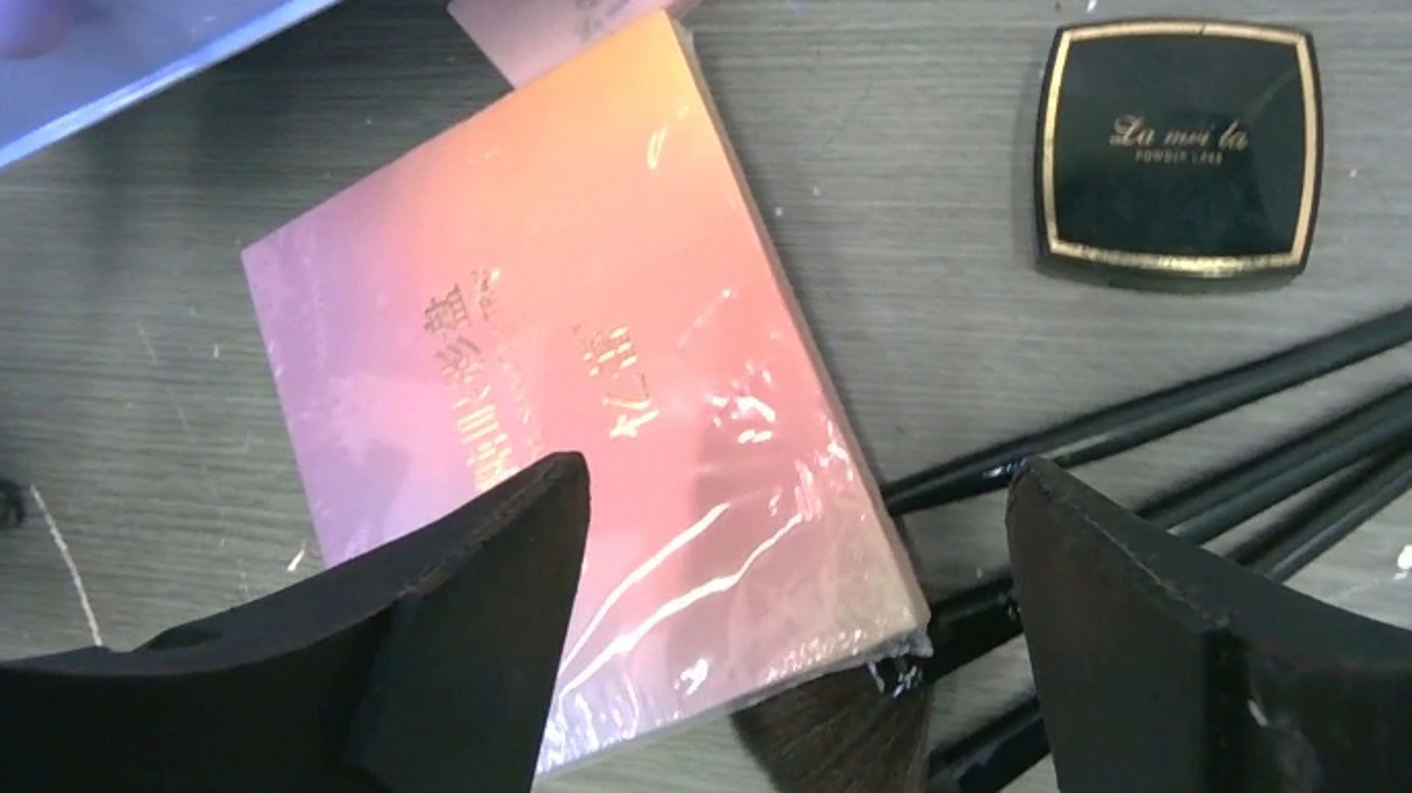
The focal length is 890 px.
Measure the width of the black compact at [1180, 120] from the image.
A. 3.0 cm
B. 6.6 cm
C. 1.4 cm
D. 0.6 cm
B
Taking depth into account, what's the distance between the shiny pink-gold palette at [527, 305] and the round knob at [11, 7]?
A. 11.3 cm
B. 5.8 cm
A
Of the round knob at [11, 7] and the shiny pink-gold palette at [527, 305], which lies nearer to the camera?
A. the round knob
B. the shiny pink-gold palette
A
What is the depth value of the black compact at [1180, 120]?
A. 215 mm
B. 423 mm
A
